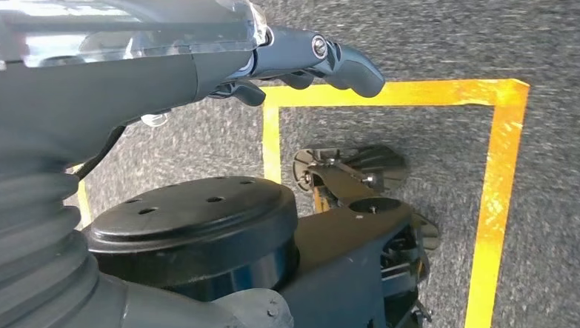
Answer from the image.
**camera to the floor at [442, 28] distance pls
(in mm) Tell me briefly.**
The floor at [442, 28] has a depth from the camera of 453 mm.

**How far is the floor at [442, 28] away from the spot at [457, 12] in mm? Tell me briefly.**
The distance from the floor at [442, 28] to the spot at [457, 12] is 27 mm.

**Work out how far the spot at [532, 137] is from the camera's viewpoint. (in mm) Tell me briefly.**
The spot at [532, 137] sits 440 mm from the camera.

**Could you estimate how far the spot at [457, 12] is from the camera in mm? Tell me briefly.**
The spot at [457, 12] lies at roughly 441 mm from the camera.

**How far is the spot at [409, 24] from me, looking through this camera in mm? Tell me briefly.**
Along the camera's viewing axis, the spot at [409, 24] is 469 mm out.

**Give the depth of the spot at [503, 188] relative to the camera. (in mm) Tell me briefly.**
The spot at [503, 188] has a depth from the camera of 471 mm.

**Given 200 mm, is the spot at [579, 115] nearer the camera than that? Write 1 for yes and 0 for no.**
0

